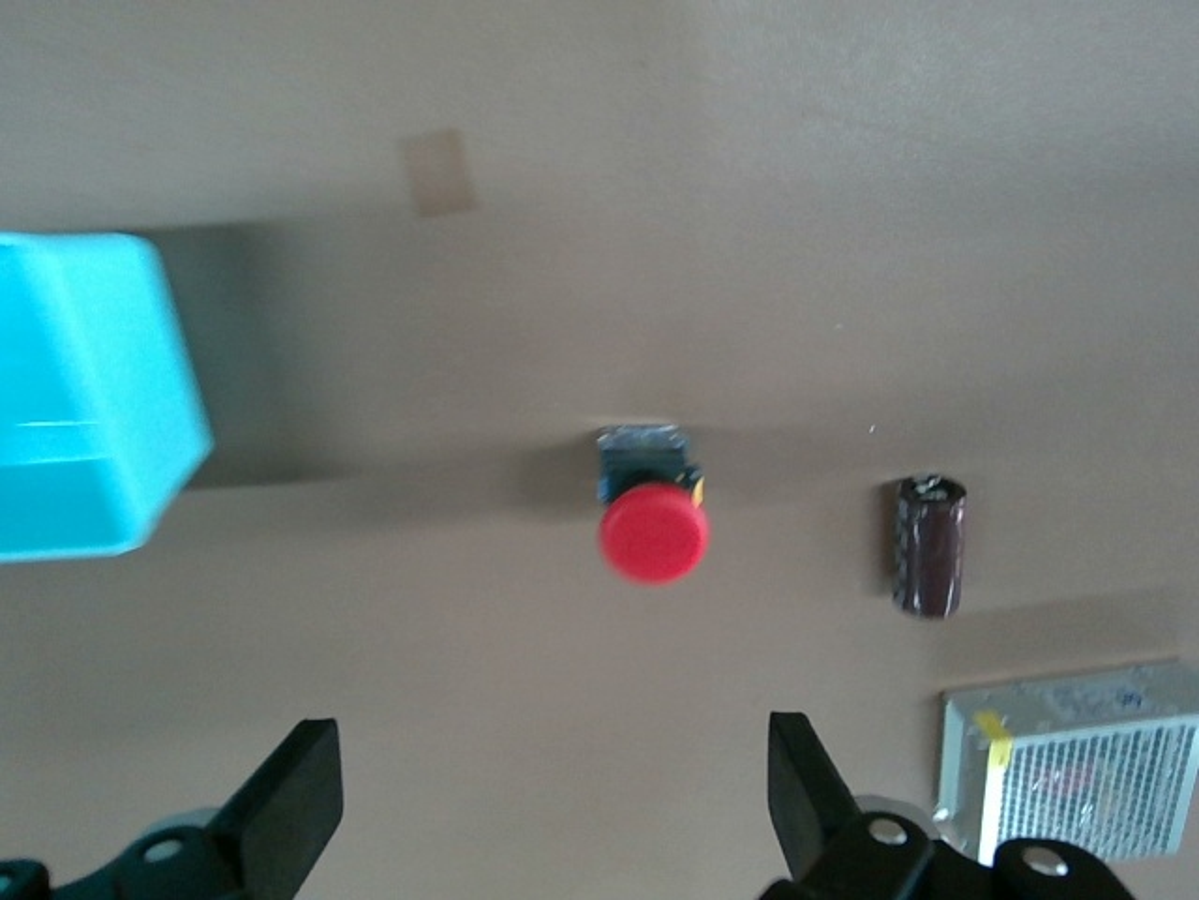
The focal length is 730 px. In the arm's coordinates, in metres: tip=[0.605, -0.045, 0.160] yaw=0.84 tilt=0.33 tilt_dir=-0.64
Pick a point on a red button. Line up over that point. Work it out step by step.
Red button: pixel (651, 529)
Going straight down, the gripper lands at: (568, 443)
Error right in the picture ≈ 0.029 m
Error up in the picture ≈ -0.002 m
Picture right, in the arm's axes = (cos(yaw), sin(yaw)) = (cos(0.84), sin(0.84)) = (0.667, 0.745)
Picture up, in the arm's axes = (-sin(yaw), cos(yaw)) = (-0.745, 0.667)
Move = error right * picture right + error up * picture up = 0.029 * (0.667, 0.745) + (-0.002) * (-0.745, 0.667) = (0.021, 0.020) m
New position = tip + move = (0.605, -0.045) + (0.021, 0.020) = (0.626, -0.025) m
Distance to move = sqrt(0.021^2 + 0.020^2) = 0.029 m
Lined up before moving (within 0.02 m)? 0.029 >= 0.02, so no
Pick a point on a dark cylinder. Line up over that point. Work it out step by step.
Dark cylinder: pixel (930, 514)
Going straight down, the gripper lands at: (568, 443)
Error right in the picture ≈ 0.155 m
Error up in the picture ≈ -0.028 m
Picture right, in the arm's axes = (cos(yaw), sin(yaw)) = (cos(0.84), sin(0.84)) = (0.667, 0.745)
Picture up, in the arm's axes = (-sin(yaw), cos(yaw)) = (-0.745, 0.667)
Move = error right * picture right + error up * picture up = 0.155 * (0.667, 0.745) + (-0.028) * (-0.745, 0.667) = (0.124, 0.097) m
New position = tip + move = (0.605, -0.045) + (0.124, 0.097) = (0.729, 0.052) m
Distance to move = sqrt(0.124^2 + 0.097^2) = 0.157 m
Lined up before moving (within 0.02 m)? 0.157 >= 0.02, so no
